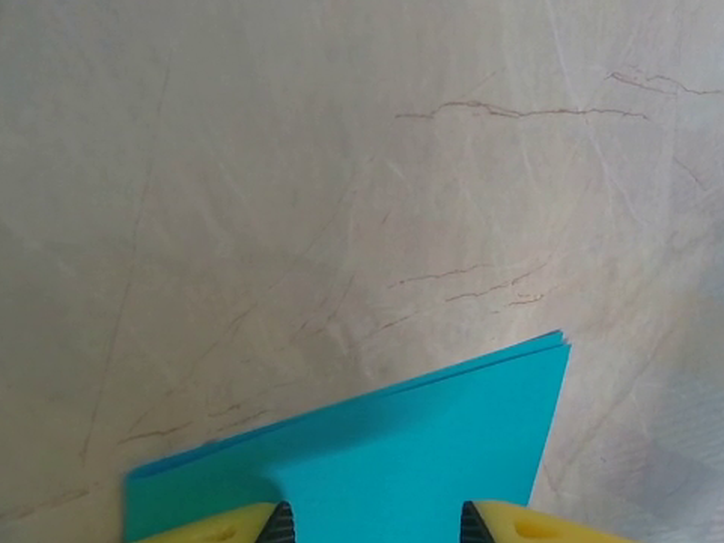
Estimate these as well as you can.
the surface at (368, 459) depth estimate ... 10.0 centimetres
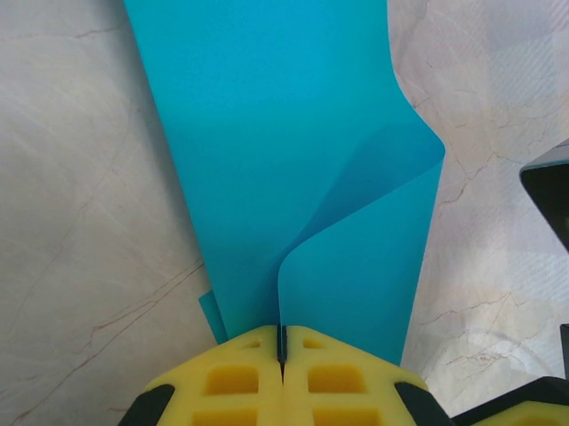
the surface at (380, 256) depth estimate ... 12.4 centimetres
